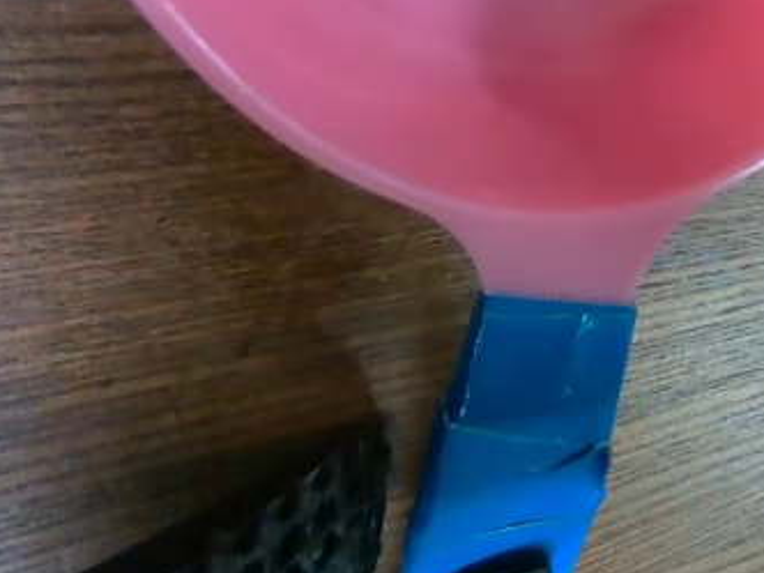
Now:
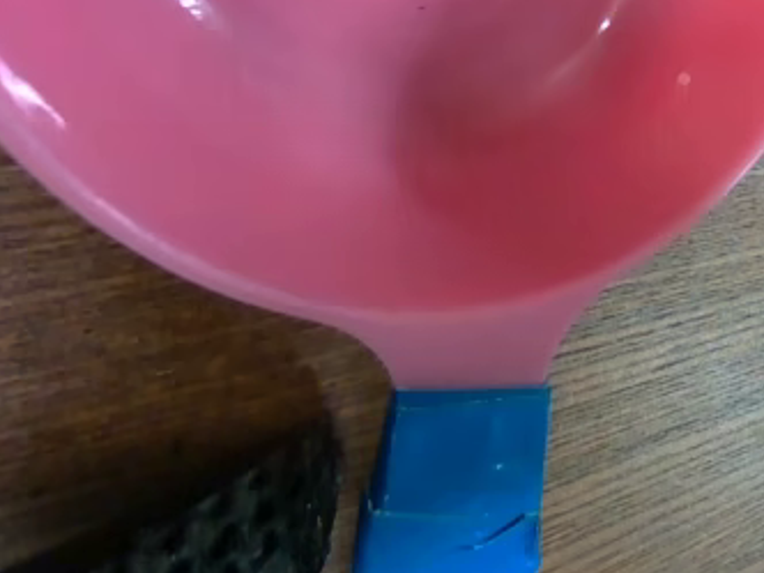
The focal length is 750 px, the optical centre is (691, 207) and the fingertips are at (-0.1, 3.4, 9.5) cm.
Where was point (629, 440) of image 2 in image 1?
[690, 383]
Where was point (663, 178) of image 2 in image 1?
out of view
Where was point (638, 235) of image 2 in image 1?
[738, 149]
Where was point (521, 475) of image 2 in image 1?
[596, 401]
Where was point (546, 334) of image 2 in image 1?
[637, 251]
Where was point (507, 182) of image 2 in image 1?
[599, 89]
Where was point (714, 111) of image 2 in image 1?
out of view
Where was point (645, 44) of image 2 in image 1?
out of view
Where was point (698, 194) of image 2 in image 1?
out of view
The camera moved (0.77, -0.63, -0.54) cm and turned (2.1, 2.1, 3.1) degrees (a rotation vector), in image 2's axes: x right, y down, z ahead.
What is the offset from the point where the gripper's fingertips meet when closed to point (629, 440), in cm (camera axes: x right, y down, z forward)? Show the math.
Match in image 1: (690, 383)
Lens distortion: small
Corrected for the turn = (690, 383) rotated by (-2.1, -2.1, -3.1) degrees = (673, 413)
Disparity in x = 673 - 629 = 44 px
Pixels from centre = 673 - 691 = -18 px
Depth = (focal length · move right - pixels from centre · move ahead) / disparity = (750 · 0.77 - (-18) · (-0.54)) / 44 = (577.5 - 9.72) / 44 = 567.78 / 44 = 12.9 cm
Right of the camera = (x - centre x) · depth / focal length = (629 - 691) · 12.9 / 750 = -1.1 cm
Down from the camera = (y - centre y) · depth / focal length = (440 - 207) · 12.9 / 750 = 4.0 cm
From the fingertips = (right, down, depth) - fingertips = (-1.1, 4.0, 12.9) - (-0.1, 3.4, 9.5) = (-1.0, 0.6, 3.4) cm
If I closed now, would that point be between the fingertips? no
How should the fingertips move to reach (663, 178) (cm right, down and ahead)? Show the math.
Match in image 1: out of view, so can't triangulate
Depth by eye ≈ 8.3 cm
Right of the camera = (x - centre x) · depth / focal length = (663 - 691) · 8.3 / 750 = -0.3 cm
Down from the camera = (y - centre y) · depth / focal length = (178 - 207) · 8.3 / 750 = -0.3 cm
From the fingertips = (right, down, depth) - fingertips = (-0.3, -0.3, 8.3) - (-0.1, 3.4, 9.5) = (-0.2, -3.7, -1.2) cm
If I closed now, would that point be between the fingertips? no
